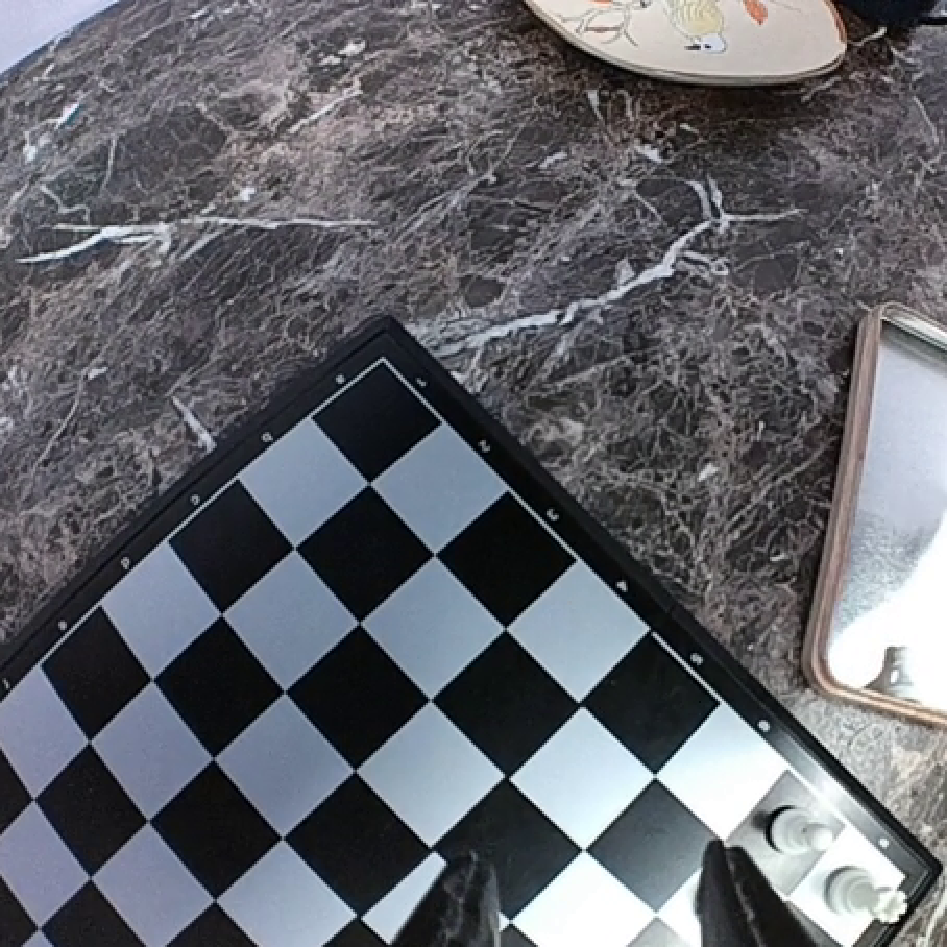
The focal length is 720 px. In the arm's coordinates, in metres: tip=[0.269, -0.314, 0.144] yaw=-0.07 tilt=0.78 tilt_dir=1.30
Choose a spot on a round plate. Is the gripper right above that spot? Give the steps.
Round plate: at (722, 42)
Where the gripper would land: (522, 812)
Offset right in the image ≈ 0.100 m
Offset up in the image ≈ 0.368 m
Image right, in the arm's axes = (cos(yaw), sin(yaw)) = (cos(-0.07), sin(-0.07)) = (0.998, -0.070)
Image up, in the arm's axes = (-sin(yaw), cos(yaw)) = (0.070, 0.998)
Move = offset right × image right + offset up × image up = 0.100 × (0.998, -0.070) + 0.368 × (0.070, 0.998) = (0.126, 0.360) m
Goal = tip + move = (0.269, -0.314) + (0.126, 0.360) = (0.395, 0.046) m
Distance to move = √(0.126² + 0.360²) = 0.381 m
Lined up (within 0.02 m)? 0.381 ≥ 0.02, so no
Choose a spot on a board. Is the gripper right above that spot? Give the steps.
Board: at (366, 658)
Where the gripper would land: (522, 812)
Offset right in the image ≈ -0.047 m
Offset up in the image ≈ 0.046 m
Image right, in the arm's axes = (cos(yaw), sin(yaw)) = (cos(-0.07), sin(-0.07)) = (0.998, -0.070)
Image up, in the arm's axes = (-sin(yaw), cos(yaw)) = (0.070, 0.998)
Move = offset right × image right + offset up × image up = -0.047 × (0.998, -0.070) + 0.046 × (0.070, 0.998) = (-0.044, 0.049) m
Goal = tip + move = (0.269, -0.314) + (-0.044, 0.049) = (0.225, -0.265) m
Distance to move = √((-0.044)² + 0.049²) = 0.066 m
Lined up (within 0.02 m)? 0.066 ≥ 0.02, so no
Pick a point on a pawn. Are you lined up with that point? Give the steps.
Pawn: at (797, 833)
Where the gripper would land: (522, 812)
Offset right in the image ≈ 0.085 m
Offset up in the image ≈ -0.011 m
Image right, in the arm's axes = (cos(yaw), sin(yaw)) = (cos(-0.07), sin(-0.07)) = (0.998, -0.070)
Image up, in the arm's axes = (-sin(yaw), cos(yaw)) = (0.070, 0.998)
Move = offset right × image right + offset up × image up = 0.085 × (0.998, -0.070) + (-0.011) × (0.070, 0.998) = (0.084, -0.017) m
Goal = tip + move = (0.269, -0.314) + (0.084, -0.017) = (0.353, -0.331) m
Distance to move = √(0.084² + (-0.017)²) = 0.086 m
Lined up (within 0.02 m)? 0.086 ≥ 0.02, so no
